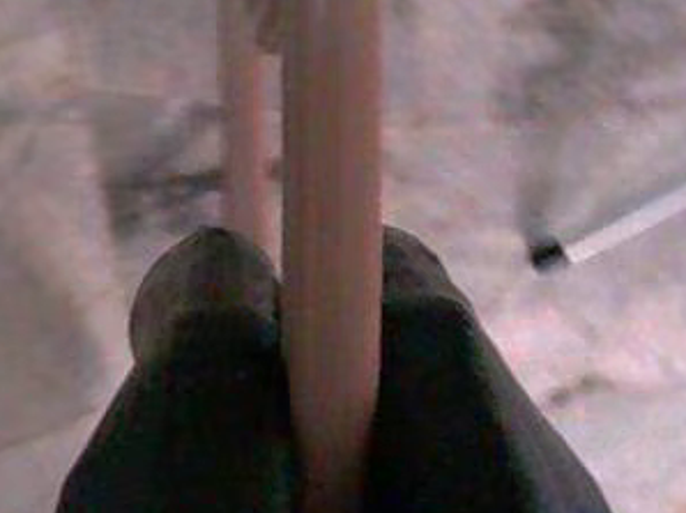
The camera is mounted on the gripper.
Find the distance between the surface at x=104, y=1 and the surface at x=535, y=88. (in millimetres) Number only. 408
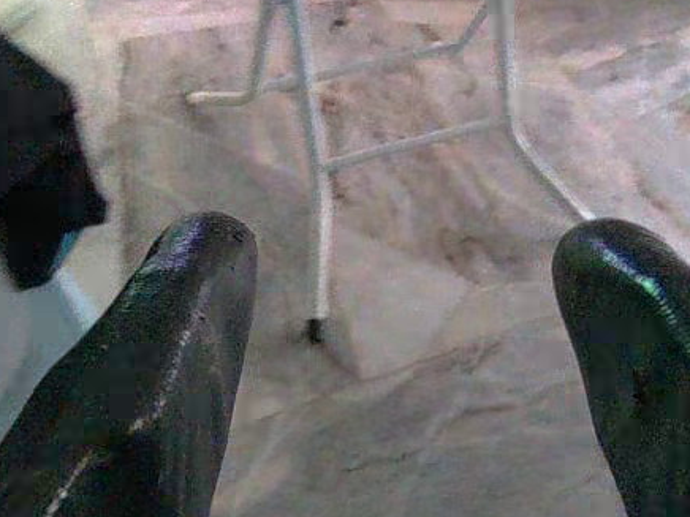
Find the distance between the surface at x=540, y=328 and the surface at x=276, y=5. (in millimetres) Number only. 579
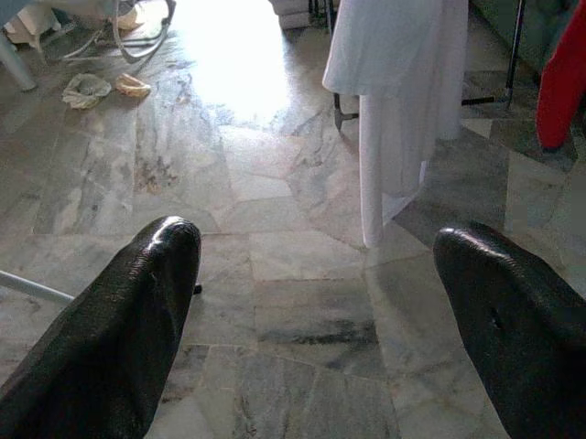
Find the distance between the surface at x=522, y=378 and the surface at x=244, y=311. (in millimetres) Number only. 819
